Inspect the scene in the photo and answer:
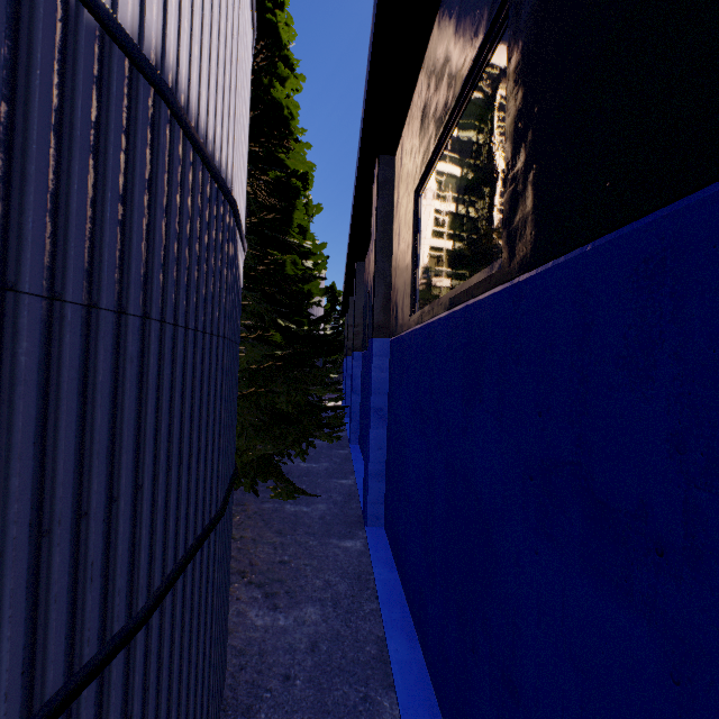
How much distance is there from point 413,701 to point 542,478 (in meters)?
4.16

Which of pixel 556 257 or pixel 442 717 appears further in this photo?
pixel 442 717

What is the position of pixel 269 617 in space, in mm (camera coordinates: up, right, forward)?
(-4368, -1532, 6090)

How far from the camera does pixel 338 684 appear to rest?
485cm

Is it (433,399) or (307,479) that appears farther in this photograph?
(307,479)

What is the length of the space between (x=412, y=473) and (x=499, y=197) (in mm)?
4639

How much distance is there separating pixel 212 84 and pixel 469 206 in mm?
2990

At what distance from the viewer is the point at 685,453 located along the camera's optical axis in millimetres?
1489

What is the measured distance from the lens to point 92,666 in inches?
67.6

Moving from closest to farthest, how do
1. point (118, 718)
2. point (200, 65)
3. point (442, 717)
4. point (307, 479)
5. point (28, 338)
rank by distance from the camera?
point (28, 338) → point (118, 718) → point (200, 65) → point (442, 717) → point (307, 479)

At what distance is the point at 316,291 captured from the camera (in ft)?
49.6

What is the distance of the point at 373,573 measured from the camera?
746 cm

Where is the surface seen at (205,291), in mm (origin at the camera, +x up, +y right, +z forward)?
(555, -1262, 2938)

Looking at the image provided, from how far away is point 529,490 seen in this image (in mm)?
2643

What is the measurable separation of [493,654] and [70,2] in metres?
4.96

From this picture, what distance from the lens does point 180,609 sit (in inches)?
105

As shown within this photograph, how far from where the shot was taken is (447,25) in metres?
5.23

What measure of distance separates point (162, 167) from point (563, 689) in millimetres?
3980

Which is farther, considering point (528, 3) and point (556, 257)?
point (528, 3)

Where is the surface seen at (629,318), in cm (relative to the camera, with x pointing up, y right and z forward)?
(21, 135, 180)

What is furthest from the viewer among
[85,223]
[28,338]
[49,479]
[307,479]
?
[307,479]

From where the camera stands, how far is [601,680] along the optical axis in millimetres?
1896

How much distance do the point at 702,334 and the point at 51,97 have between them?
2.78 metres
